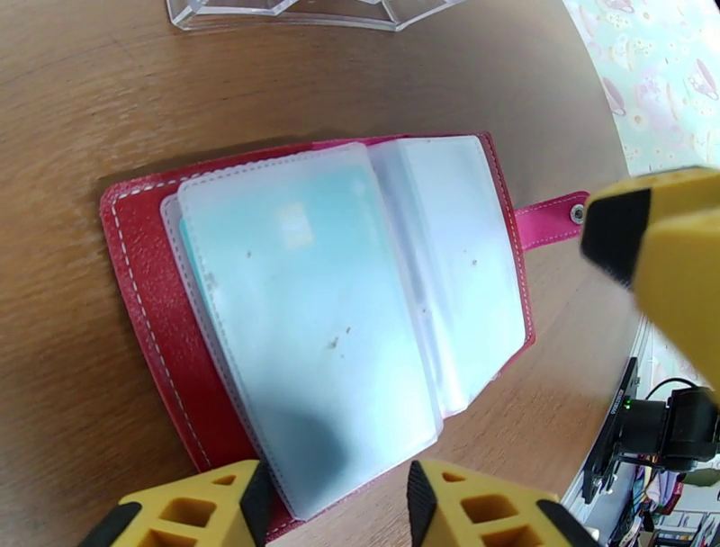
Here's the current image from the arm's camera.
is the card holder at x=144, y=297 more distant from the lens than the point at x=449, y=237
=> No
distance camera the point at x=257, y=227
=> 8.4 centimetres
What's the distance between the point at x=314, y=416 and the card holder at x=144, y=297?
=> 5.0 centimetres
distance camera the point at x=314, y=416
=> 9.2 centimetres
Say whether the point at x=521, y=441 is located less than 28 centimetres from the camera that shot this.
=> Yes
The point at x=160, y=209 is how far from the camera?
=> 7.5 centimetres
